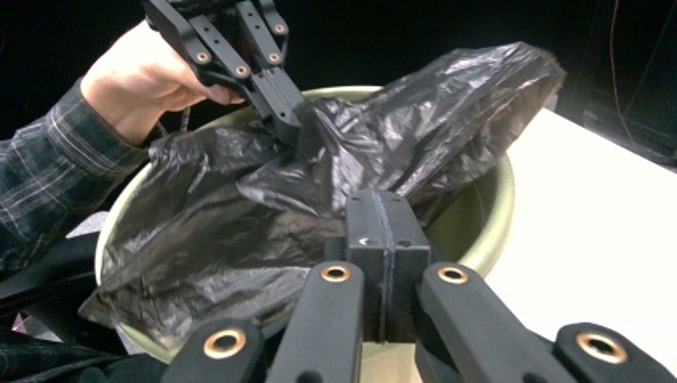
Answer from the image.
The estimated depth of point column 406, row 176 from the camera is 16.0 cm.
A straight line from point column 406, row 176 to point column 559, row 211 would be 32.6 cm long.
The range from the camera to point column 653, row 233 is 35.3 cm.
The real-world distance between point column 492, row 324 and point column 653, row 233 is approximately 41.9 cm.
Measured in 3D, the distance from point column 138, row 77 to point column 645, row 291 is 45.8 cm.
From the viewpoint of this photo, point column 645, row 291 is 30.9 cm away.
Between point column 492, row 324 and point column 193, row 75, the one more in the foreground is point column 492, row 324.
